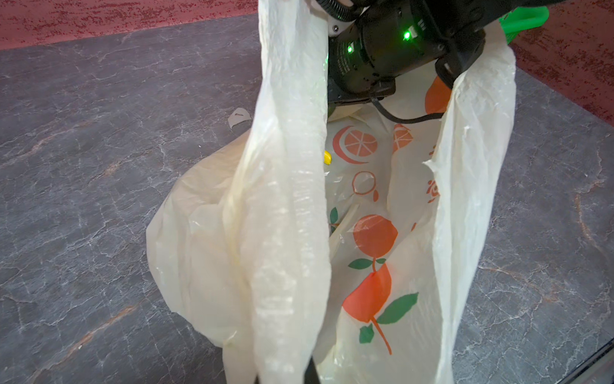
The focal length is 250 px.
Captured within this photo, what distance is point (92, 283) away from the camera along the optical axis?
8.71 inches

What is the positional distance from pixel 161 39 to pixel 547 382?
0.69 metres

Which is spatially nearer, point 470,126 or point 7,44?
point 470,126

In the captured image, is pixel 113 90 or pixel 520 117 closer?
pixel 113 90

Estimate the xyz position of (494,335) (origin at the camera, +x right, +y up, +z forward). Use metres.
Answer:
(0.166, -0.120, 0.242)

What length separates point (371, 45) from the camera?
0.19 metres

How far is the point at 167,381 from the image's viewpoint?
0.628 feet

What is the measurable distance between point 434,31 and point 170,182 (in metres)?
0.29

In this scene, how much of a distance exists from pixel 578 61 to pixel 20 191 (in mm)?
878

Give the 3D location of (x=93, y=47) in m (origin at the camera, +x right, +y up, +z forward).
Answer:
(-0.396, 0.250, 0.433)

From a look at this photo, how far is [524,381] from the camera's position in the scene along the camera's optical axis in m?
0.23

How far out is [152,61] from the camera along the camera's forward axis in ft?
1.40

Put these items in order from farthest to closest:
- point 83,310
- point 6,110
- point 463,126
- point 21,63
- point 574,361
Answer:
point 21,63, point 6,110, point 574,361, point 83,310, point 463,126

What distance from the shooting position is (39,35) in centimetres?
43.6

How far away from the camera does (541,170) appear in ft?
1.21

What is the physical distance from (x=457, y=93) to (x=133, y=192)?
0.32 m

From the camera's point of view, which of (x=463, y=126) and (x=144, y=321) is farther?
(x=144, y=321)

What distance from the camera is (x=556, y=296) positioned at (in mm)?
270

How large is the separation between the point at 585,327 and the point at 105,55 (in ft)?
2.40

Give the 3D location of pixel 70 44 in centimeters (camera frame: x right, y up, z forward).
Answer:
(-44.3, 25.8, 43.3)

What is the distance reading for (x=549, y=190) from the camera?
1.148ft

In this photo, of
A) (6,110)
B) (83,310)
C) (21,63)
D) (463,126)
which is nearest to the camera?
(463,126)

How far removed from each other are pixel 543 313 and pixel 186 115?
46.2 centimetres
